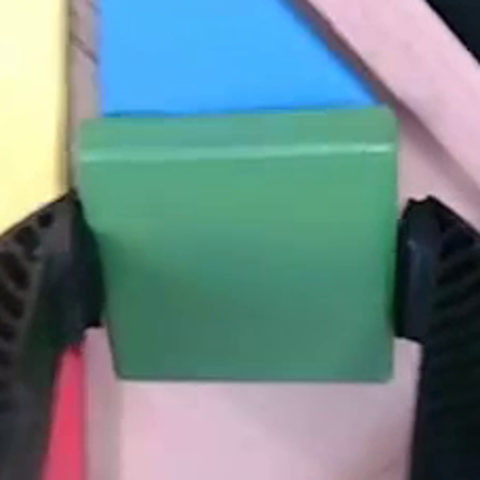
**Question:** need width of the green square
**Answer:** 3.5cm

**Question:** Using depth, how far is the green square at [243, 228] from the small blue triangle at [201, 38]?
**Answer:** I'd say 2.3cm.

